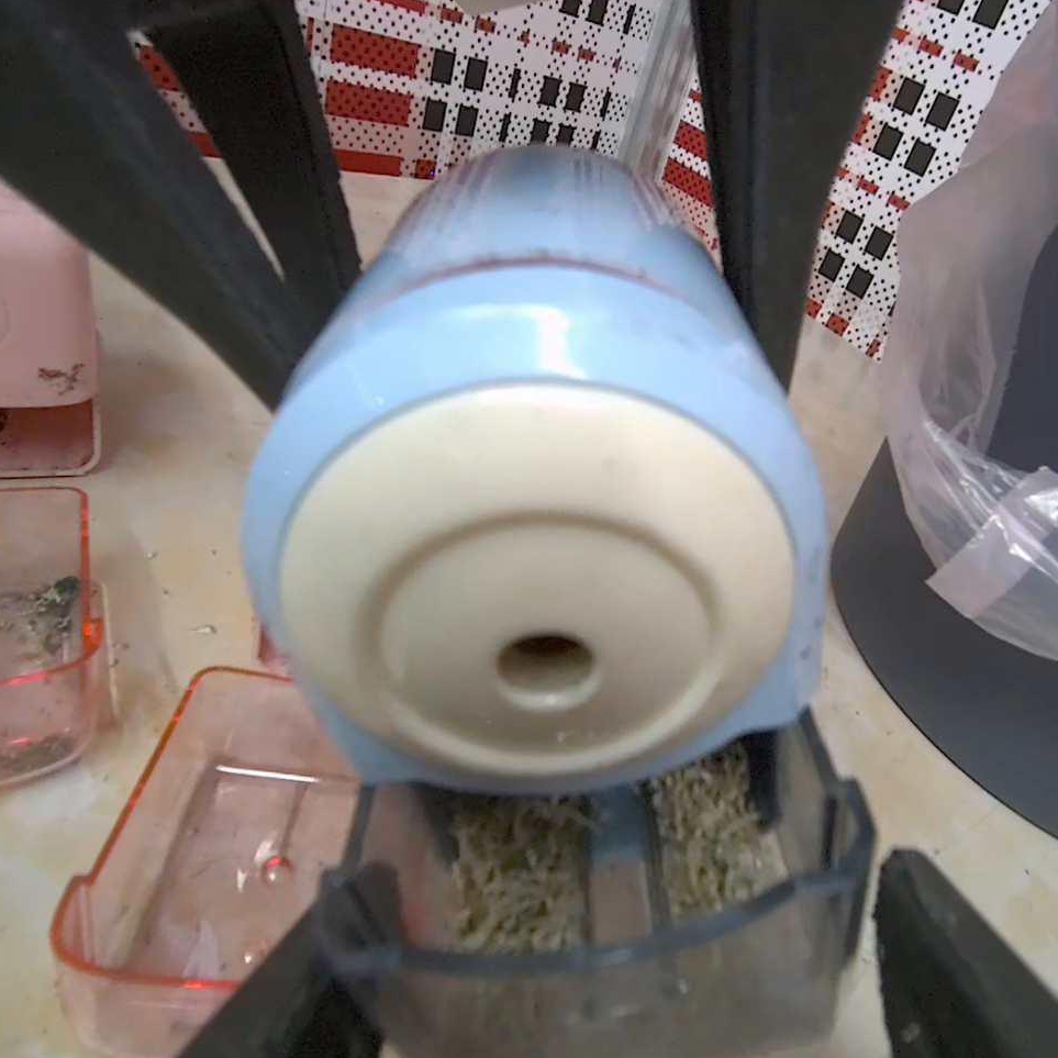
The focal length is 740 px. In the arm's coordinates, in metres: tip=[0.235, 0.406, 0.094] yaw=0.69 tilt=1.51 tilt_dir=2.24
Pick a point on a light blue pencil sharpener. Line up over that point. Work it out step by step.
Light blue pencil sharpener: at (532, 489)
Where the gripper would land: (631, 918)
Gap right in the image ≈ -0.027 m
Gap up in the image ≈ -0.006 m (measured in the arm's xy plane; from this camera angle, the point appears above the landing spot)
Image right, in the arm's axes = (cos(yaw), sin(yaw)) = (cos(0.69), sin(0.69)) = (0.771, 0.637)
Image up, in the arm's axes = (-sin(yaw), cos(yaw)) = (-0.637, 0.771)
Move = gap right × image right + gap up × image up = -0.027 × (0.771, 0.637) + (-0.006) × (-0.637, 0.771) = (-0.017, -0.022) m
Goal = tip + move = (0.235, 0.406) + (-0.017, -0.022) = (0.218, 0.384) m
Length of the move = √((-0.017)² + (-0.022)²) = 0.028 m
Lined up before the move (within 0.02 m)? 0.028 ≥ 0.02, so no
